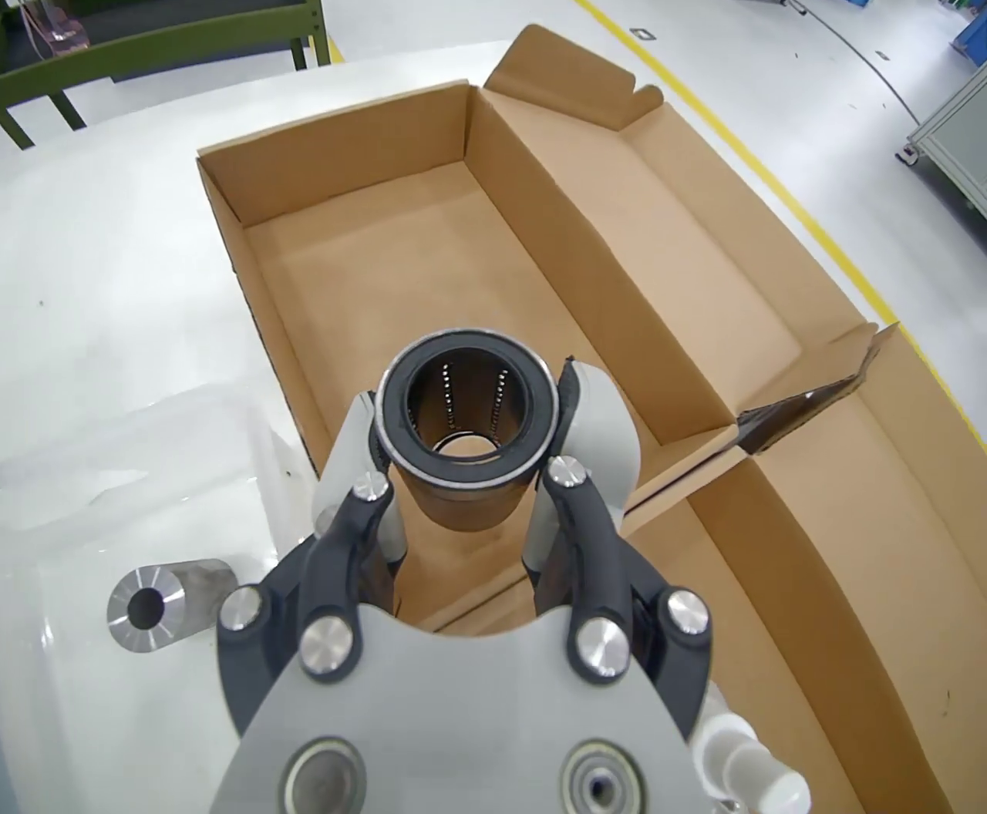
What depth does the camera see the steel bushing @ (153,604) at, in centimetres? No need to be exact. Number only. 16
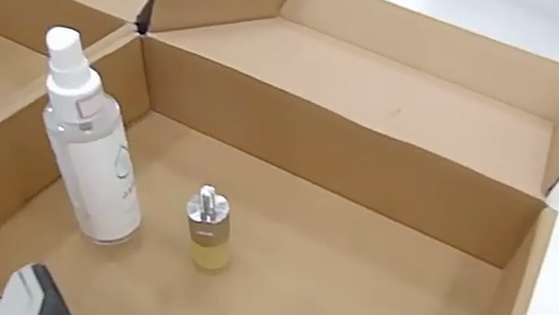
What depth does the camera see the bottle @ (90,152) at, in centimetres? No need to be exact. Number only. 30
